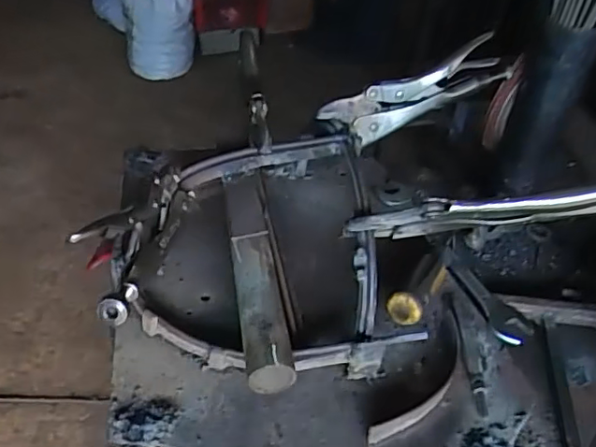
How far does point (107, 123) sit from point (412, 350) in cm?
187.5

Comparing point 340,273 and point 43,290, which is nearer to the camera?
point 340,273

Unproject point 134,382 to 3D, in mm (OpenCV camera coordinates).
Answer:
(-114, 111, 407)

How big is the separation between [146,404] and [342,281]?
0.643 ft

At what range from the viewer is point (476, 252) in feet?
1.90

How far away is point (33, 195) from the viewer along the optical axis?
73.75 inches

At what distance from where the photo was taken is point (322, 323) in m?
0.47

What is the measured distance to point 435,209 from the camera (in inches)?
14.99

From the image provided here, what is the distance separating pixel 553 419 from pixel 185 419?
0.27 m

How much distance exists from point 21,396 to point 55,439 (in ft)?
0.46

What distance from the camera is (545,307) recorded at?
505mm

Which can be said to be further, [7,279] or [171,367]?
[7,279]

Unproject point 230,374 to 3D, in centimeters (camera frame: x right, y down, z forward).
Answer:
(-4.9, 10.9, 42.1)

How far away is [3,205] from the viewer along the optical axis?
186.0cm

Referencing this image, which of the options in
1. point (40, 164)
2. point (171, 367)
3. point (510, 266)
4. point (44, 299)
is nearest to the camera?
point (171, 367)

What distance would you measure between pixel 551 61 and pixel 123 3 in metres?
2.35

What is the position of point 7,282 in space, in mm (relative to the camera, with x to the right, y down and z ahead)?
(-782, 160, 1567)

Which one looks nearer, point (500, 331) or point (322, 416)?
point (322, 416)

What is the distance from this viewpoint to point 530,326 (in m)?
0.50

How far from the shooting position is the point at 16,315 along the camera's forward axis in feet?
4.86

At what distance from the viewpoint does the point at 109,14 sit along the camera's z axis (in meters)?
2.62

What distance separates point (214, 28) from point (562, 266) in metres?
2.31

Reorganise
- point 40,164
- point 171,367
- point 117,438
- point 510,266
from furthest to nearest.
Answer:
point 40,164 → point 510,266 → point 171,367 → point 117,438
